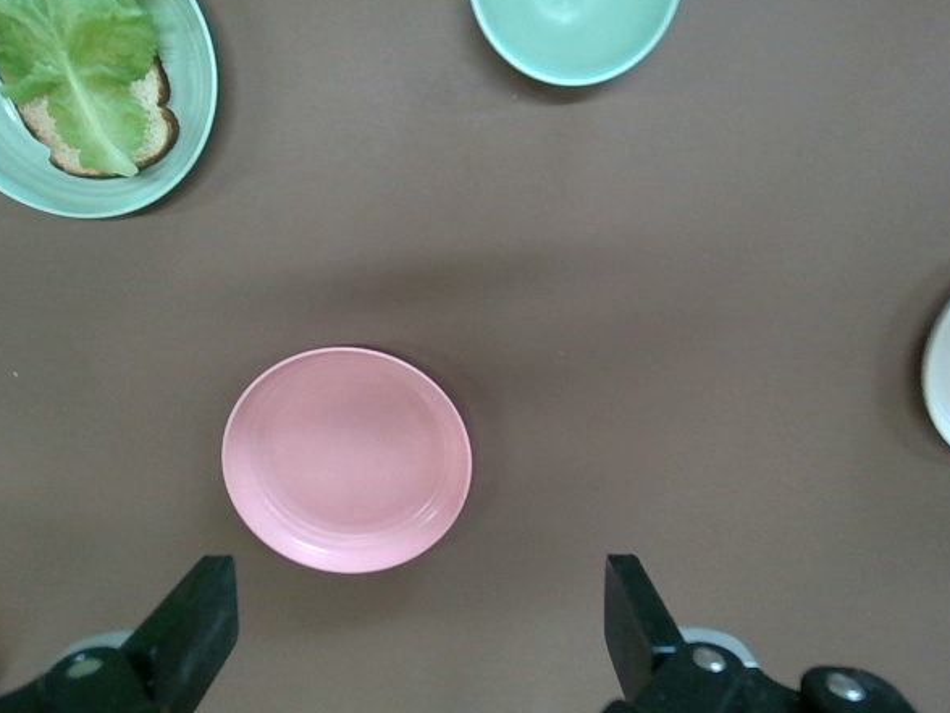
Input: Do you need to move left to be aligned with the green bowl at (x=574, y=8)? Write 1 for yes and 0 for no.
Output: 0
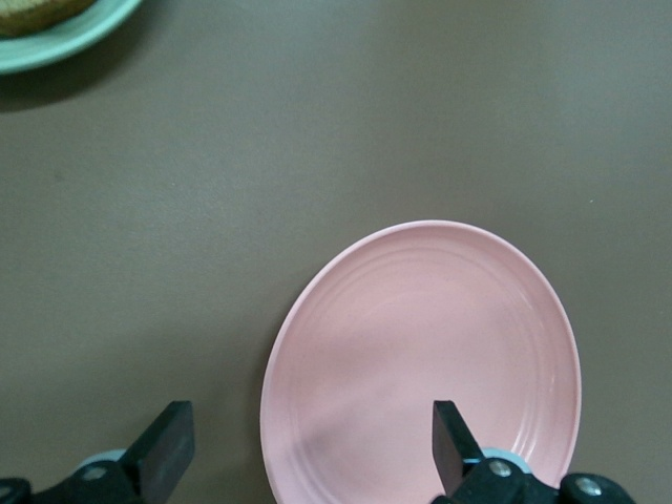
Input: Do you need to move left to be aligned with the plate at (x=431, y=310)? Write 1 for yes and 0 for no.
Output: 0
